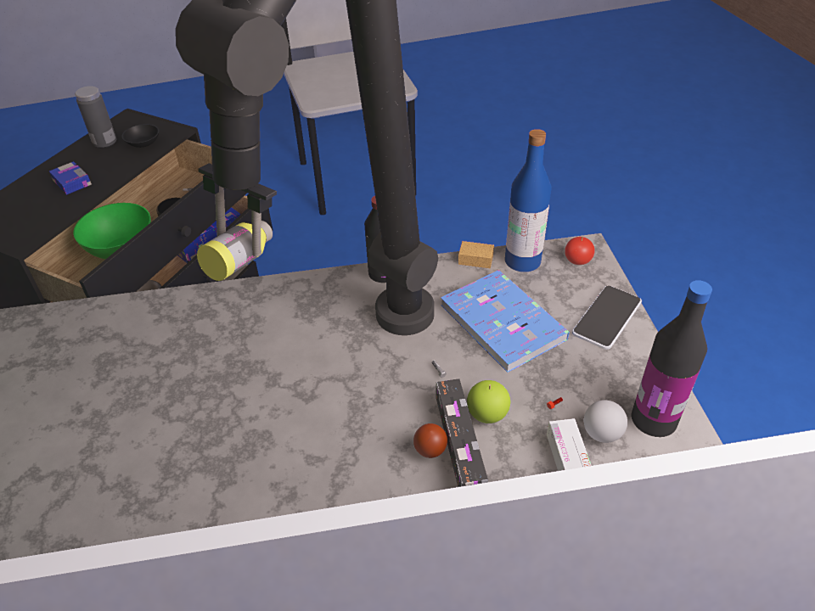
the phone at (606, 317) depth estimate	5 ft.
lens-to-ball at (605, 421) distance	4 ft.
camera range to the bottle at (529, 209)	5 ft.
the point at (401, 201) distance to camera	4 ft.
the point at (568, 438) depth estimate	4 ft.
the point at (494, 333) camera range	4 ft.
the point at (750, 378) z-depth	7 ft.
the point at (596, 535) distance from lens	2 ft.
